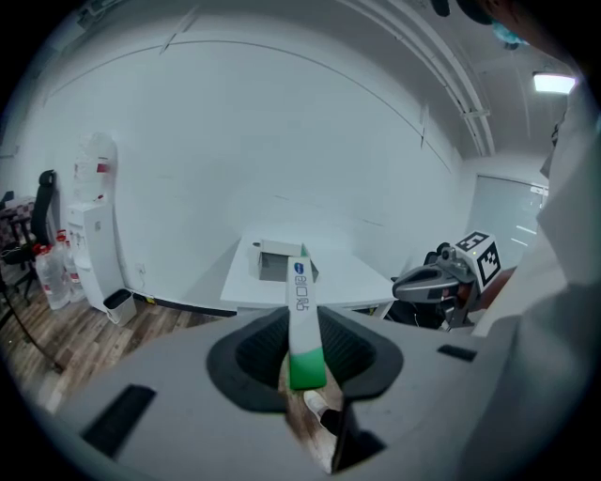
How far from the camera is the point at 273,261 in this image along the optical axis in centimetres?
62.9

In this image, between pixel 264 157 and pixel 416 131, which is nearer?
pixel 264 157

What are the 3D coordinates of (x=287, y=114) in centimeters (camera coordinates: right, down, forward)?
(-9.0, -81.2, 73.1)

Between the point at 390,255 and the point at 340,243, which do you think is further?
the point at 390,255

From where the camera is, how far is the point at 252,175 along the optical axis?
0.797m

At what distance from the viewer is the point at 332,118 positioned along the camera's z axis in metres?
0.813

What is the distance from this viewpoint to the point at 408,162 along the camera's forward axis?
3.636ft

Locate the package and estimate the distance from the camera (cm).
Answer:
[301, 314], 10.5 cm

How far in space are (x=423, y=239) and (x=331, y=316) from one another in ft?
6.959

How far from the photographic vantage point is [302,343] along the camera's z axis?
8.8cm

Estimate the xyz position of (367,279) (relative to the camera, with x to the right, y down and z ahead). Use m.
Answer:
(0.380, 0.228, 0.757)

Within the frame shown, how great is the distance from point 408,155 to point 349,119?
0.736 m

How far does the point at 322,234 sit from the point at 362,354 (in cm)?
101.8

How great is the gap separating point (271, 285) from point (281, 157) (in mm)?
757

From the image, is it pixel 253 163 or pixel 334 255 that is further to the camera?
pixel 334 255

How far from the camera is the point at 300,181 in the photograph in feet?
2.938

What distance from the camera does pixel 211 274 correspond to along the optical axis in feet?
2.942

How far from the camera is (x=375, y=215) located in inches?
45.64
